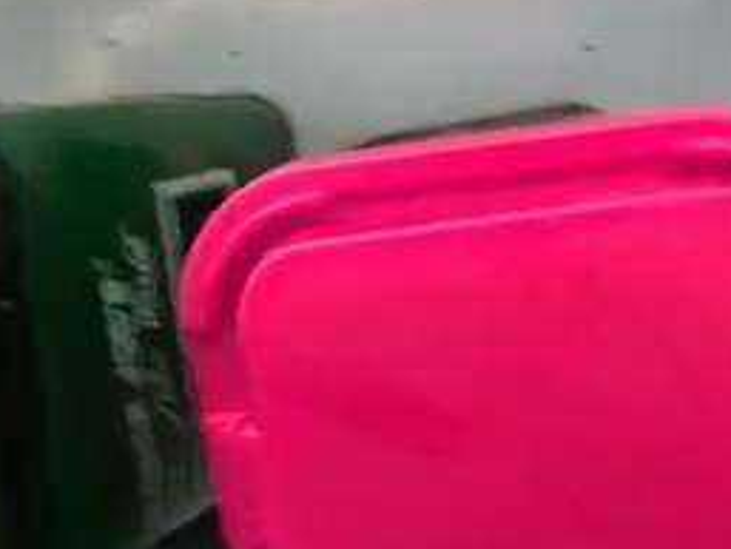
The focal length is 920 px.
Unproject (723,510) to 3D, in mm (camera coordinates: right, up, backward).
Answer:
(26, -17, -65)

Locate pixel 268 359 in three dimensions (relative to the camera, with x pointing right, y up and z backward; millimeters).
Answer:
(-7, -6, -66)

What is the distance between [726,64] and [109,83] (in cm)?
9.7

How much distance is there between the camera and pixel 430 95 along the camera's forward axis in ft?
0.476

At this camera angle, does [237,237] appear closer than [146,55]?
Yes

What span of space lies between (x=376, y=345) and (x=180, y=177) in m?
0.047

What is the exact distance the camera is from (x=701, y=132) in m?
0.063

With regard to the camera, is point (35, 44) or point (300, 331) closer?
point (300, 331)

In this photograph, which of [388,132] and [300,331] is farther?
[388,132]

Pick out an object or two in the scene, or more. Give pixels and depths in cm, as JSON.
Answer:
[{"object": "pink-red lidded pack", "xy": [530, 425], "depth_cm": 6.5}]

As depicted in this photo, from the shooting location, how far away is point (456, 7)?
0.143 metres

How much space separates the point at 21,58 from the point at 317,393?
0.363 ft

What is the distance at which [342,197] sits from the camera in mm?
66

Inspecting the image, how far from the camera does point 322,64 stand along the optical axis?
0.147m

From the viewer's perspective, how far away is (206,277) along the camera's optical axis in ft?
0.219

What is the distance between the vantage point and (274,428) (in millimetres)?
66

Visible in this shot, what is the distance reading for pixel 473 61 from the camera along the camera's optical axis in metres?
0.143
